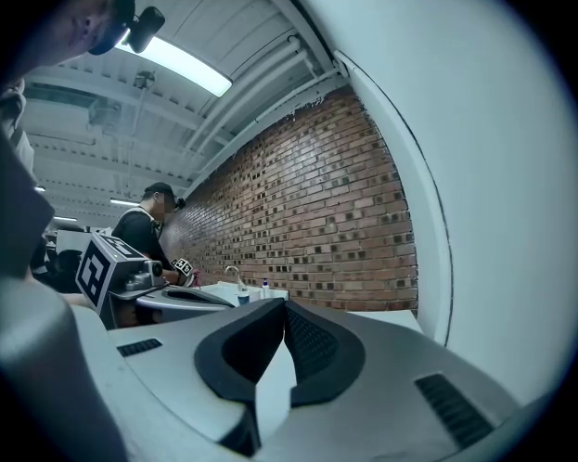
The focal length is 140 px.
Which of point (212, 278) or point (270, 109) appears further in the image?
point (212, 278)

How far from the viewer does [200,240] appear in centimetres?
194.6

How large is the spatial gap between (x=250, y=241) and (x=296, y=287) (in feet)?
2.003

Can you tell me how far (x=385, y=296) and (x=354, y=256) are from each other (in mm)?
290

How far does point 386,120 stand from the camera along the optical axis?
506 millimetres

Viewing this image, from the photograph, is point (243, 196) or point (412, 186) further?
point (243, 196)

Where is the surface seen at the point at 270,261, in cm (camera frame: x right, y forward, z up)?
(-15.2, 112.9, -24.8)

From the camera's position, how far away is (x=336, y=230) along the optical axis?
856mm

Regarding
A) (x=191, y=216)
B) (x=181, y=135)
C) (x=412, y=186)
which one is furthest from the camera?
(x=191, y=216)

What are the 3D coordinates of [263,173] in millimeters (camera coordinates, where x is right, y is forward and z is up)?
(-242, 1283, 559)

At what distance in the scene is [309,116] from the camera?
1.050 m

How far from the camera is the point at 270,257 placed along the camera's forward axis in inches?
44.59

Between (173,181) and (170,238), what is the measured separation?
1.764 m

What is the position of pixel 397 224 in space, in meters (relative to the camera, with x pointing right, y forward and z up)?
(0.596, 0.657, 0.034)

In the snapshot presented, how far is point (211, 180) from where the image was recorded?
197.1 cm

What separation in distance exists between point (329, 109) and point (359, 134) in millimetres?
418

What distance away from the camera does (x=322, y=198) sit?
92.8 cm

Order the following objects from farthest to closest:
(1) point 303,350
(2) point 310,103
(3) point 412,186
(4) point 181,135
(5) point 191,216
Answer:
(5) point 191,216, (4) point 181,135, (2) point 310,103, (3) point 412,186, (1) point 303,350

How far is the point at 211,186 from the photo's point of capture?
6.305 ft

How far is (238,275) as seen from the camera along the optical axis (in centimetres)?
129.9

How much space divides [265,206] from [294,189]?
311mm

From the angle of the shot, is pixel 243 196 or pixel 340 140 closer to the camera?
pixel 340 140

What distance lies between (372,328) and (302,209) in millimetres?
972
